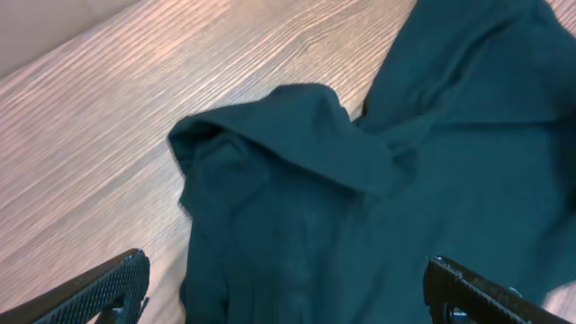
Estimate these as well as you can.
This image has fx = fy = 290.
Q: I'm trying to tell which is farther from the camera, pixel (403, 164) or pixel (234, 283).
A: pixel (403, 164)
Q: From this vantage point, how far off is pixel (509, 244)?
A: ~30 centimeters
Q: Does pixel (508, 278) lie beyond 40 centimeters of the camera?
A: nope
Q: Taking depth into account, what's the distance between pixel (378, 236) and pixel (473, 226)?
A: ~10 centimeters
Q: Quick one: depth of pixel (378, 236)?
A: ~29 centimeters
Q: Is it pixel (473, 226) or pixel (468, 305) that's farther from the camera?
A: pixel (473, 226)
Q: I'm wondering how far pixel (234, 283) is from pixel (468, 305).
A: ~23 centimeters
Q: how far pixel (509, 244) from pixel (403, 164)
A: ~13 centimeters
